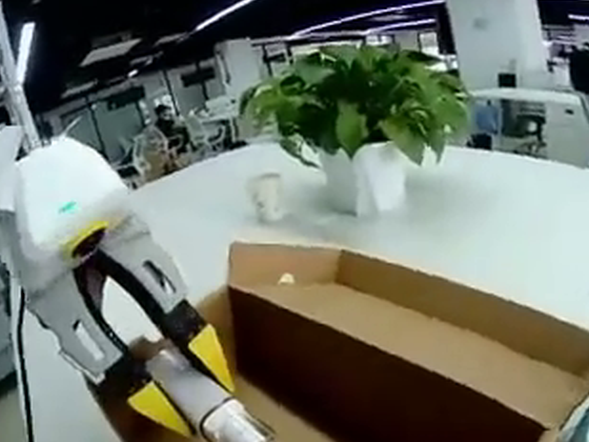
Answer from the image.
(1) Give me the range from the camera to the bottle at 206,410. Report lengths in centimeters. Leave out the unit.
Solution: 20.6
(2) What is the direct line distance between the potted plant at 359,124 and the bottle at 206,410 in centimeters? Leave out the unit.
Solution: 45.3
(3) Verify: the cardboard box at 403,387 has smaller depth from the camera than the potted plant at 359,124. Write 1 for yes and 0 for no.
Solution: 1
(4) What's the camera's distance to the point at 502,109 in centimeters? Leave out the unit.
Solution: 370.4
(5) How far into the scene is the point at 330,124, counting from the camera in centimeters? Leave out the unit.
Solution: 63.3
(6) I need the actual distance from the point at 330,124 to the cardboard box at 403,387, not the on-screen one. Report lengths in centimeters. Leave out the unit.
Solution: 48.3
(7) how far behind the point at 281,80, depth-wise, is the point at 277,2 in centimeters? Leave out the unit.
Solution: 491.8
